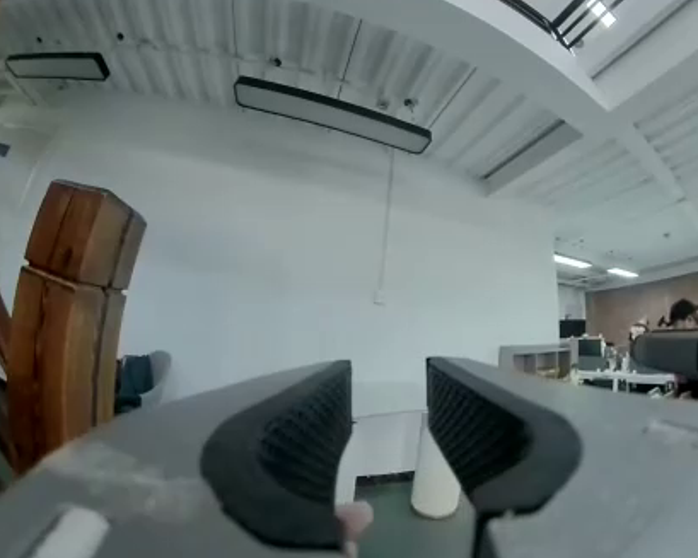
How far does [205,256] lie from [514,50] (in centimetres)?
202.5

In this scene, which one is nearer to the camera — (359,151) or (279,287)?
(279,287)

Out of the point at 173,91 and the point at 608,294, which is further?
the point at 608,294

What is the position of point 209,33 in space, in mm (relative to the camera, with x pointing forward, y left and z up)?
(1014, 898, 1389)

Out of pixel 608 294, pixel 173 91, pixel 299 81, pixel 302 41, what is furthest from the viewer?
pixel 608 294

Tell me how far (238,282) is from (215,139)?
107.4cm

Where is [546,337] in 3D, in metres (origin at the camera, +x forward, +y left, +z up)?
(2.058, -1.853, -0.634)

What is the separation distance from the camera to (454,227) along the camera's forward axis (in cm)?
196.6

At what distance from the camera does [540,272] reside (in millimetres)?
2136

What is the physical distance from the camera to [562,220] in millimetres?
2620

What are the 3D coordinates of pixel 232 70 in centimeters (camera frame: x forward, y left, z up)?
(130.7, 82.9, 133.8)

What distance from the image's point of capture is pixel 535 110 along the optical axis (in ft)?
3.892

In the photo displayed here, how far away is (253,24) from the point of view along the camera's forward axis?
3.171 ft

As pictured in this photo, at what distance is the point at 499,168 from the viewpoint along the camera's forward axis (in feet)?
6.230

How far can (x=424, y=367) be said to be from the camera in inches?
69.47

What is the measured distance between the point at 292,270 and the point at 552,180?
244.5 centimetres

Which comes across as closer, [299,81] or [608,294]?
[299,81]

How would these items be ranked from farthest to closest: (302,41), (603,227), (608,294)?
(608,294) → (603,227) → (302,41)

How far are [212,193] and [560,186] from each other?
3083mm

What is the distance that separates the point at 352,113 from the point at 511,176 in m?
1.476

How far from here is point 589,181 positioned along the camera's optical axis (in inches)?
67.92

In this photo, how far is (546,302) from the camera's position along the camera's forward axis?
6.922 ft

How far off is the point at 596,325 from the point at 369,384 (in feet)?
20.897
